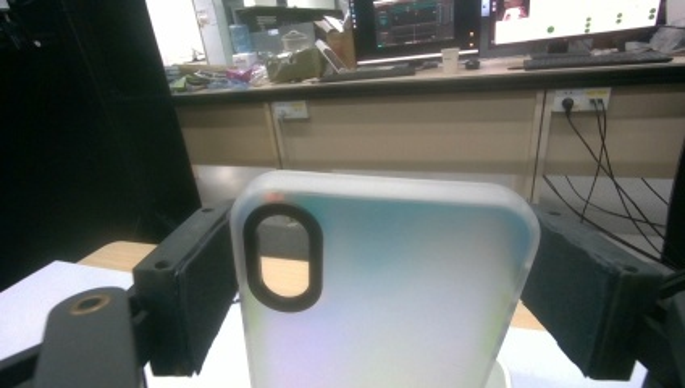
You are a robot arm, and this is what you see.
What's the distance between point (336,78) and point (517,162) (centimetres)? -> 90.2 centimetres
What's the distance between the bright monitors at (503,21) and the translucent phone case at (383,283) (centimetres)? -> 187.6 centimetres
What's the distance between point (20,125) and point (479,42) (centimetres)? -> 185.9 centimetres
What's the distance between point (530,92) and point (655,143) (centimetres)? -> 47.1 centimetres
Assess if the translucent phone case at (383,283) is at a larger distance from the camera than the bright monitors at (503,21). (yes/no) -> no
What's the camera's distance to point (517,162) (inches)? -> 60.8 inches
